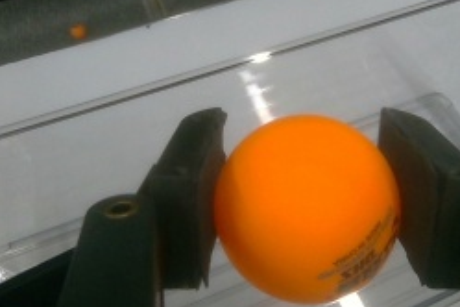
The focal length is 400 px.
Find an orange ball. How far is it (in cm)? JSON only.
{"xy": [305, 206], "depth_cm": 7.6}
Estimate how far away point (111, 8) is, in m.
1.227
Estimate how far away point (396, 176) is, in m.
0.089
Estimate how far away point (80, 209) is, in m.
0.189
